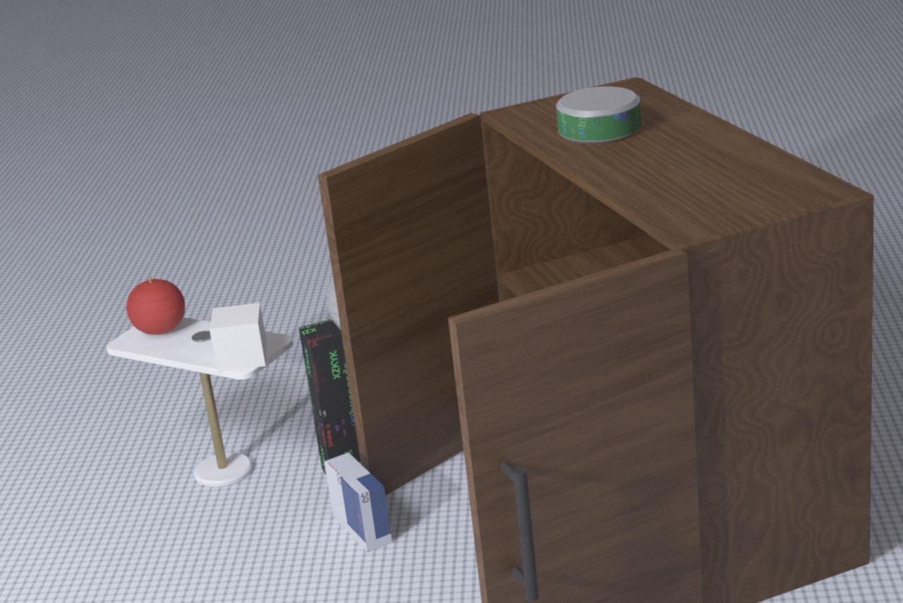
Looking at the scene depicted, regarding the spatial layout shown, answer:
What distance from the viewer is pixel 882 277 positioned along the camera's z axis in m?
2.10

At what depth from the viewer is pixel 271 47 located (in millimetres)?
3480

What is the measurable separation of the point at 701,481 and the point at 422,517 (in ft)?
1.26

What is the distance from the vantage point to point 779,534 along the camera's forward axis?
4.828 ft

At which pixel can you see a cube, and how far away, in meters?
(238, 337), 1.660 meters

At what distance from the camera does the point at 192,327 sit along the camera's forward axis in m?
1.78

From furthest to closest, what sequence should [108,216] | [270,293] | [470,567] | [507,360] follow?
[108,216] > [270,293] > [470,567] > [507,360]

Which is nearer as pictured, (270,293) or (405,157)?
(405,157)

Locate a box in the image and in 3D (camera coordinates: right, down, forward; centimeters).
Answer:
[329,390], at (-13.5, 9.8, 172.2)

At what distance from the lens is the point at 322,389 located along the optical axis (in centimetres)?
171.8

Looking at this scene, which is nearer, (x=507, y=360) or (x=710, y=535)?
(x=507, y=360)

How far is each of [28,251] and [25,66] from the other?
1165mm

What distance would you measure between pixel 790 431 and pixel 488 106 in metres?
1.61

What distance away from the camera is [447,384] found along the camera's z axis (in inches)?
69.17

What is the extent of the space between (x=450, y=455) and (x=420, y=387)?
0.353 ft

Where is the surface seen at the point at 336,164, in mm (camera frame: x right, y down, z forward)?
(-202, -240, 2737)

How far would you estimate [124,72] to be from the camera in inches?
134.76

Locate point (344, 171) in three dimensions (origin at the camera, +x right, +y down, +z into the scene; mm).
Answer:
(-108, -131, 1574)

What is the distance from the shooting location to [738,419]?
1.40 metres
